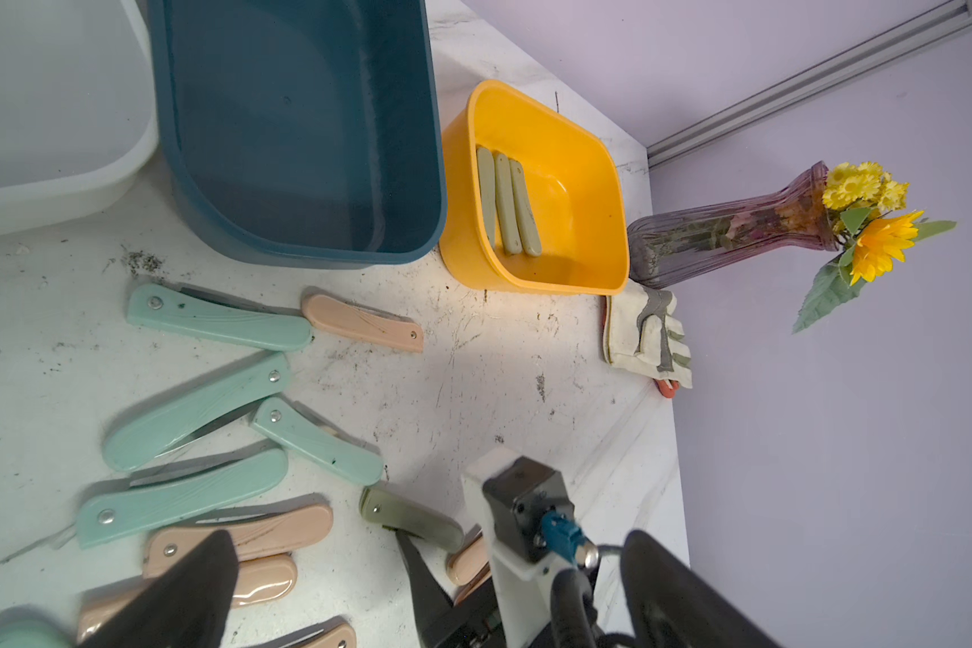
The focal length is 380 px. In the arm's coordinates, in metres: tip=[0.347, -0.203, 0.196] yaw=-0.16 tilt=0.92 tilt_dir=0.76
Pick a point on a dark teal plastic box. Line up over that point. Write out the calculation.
Dark teal plastic box: pixel (296, 86)
Where the gripper would land: (256, 481)
Error right in the image: about 0.003 m
Error up in the image: about 0.252 m
Image right, in the arm's axes = (cos(yaw), sin(yaw)) = (cos(-0.16), sin(-0.16)) = (0.987, -0.159)
Image up, in the arm's axes = (-sin(yaw), cos(yaw)) = (0.159, 0.987)
Move = error right * image right + error up * image up = 0.003 * (0.987, -0.159) + 0.252 * (0.159, 0.987) = (0.043, 0.248) m
Target = tip + move = (0.347, -0.203) + (0.043, 0.248) = (0.390, 0.045) m
Distance to move = sqrt(0.043^2 + 0.248^2) = 0.252 m
Already lined up (within 0.02 m)? 0.252 >= 0.02, so no
